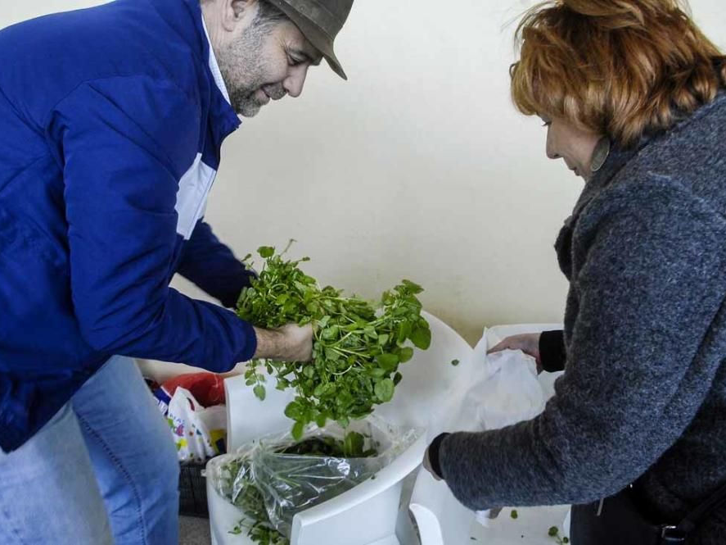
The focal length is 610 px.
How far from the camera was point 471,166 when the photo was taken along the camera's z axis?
5.91 feet

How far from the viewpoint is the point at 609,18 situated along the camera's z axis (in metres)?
0.71

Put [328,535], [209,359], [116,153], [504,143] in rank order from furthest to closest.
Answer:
[504,143] → [328,535] → [209,359] → [116,153]

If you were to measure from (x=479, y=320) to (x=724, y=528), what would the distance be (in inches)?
50.9

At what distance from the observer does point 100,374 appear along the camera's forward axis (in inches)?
46.9

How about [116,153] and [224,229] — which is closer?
[116,153]

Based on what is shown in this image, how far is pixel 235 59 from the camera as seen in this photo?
962 mm

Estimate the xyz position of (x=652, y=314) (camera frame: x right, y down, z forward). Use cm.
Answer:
(29, 4, 60)

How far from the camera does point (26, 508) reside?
98cm

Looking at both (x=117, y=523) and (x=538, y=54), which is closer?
(x=538, y=54)

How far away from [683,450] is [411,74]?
4.21ft

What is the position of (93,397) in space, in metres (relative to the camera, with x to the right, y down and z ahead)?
(-0.52, 0.24, 1.18)

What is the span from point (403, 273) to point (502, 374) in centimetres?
85

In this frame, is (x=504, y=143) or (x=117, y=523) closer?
(x=117, y=523)

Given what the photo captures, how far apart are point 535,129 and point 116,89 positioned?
4.17 ft

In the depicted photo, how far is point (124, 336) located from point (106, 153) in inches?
10.1

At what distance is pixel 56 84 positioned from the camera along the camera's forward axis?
0.78m

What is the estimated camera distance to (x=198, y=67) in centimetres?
89

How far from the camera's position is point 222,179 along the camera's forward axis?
200 centimetres

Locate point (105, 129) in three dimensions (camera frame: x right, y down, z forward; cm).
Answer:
(-32, -18, 75)

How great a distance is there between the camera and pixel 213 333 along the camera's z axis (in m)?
0.97

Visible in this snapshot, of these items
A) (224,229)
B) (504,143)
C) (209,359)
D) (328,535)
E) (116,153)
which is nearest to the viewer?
(116,153)

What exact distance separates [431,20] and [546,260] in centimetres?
78
